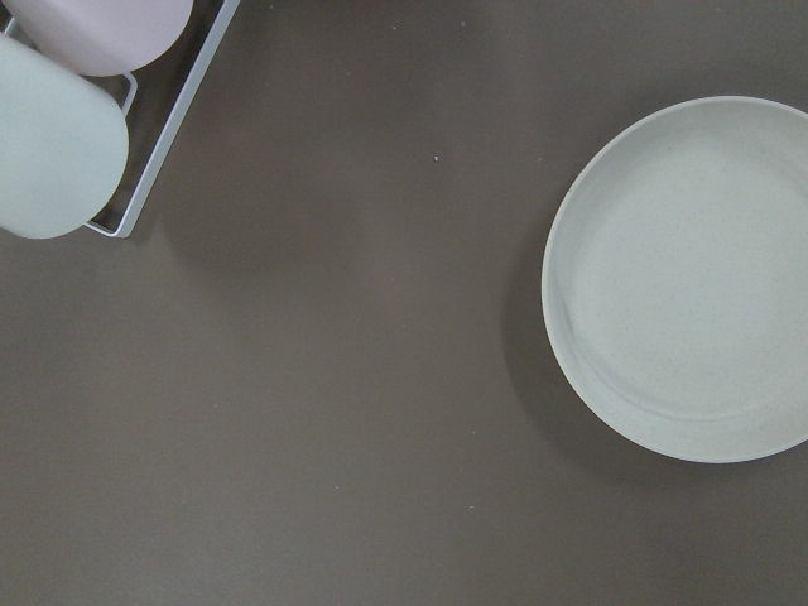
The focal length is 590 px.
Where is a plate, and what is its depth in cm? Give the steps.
Position in the image: (674, 272)
Edge pixels: (674, 106), (674, 456)
Apparent size = 456 - 106 = 350 px
Actual size: about 20.1 cm
Distance = focal length * actual size / apparent size = 590 * 20.1 / 350 = 33.9 cm
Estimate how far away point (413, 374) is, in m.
0.353
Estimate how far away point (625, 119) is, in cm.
34.9
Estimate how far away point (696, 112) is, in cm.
33.1
